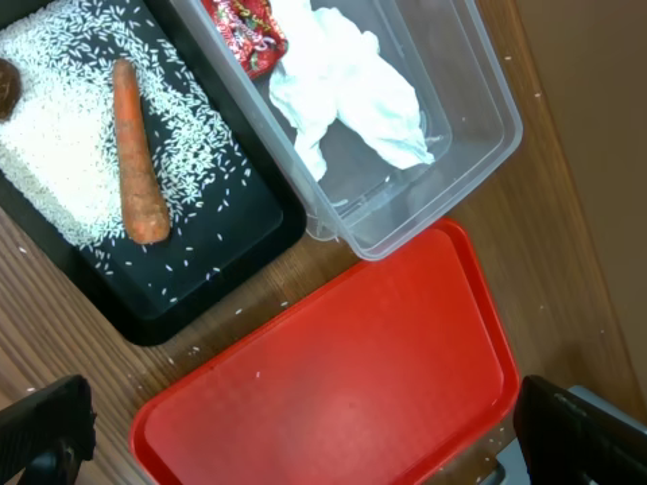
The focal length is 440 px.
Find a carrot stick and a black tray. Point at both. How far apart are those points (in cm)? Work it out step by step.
Carrot stick: pixel (142, 202), depth: about 34.2 cm
Black tray: pixel (262, 221), depth: about 41.4 cm
Offset in the image plane: about 8.7 cm
Depth offset = 41.4 - 34.2 = 7.2 cm
Distance = sqrt(offset in the image plane^2 + depth offset^2) = sqrt(8.7^2 + 7.2^2) = 11.3 cm
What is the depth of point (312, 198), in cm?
35.8
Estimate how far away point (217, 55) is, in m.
0.311
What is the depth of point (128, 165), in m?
0.341
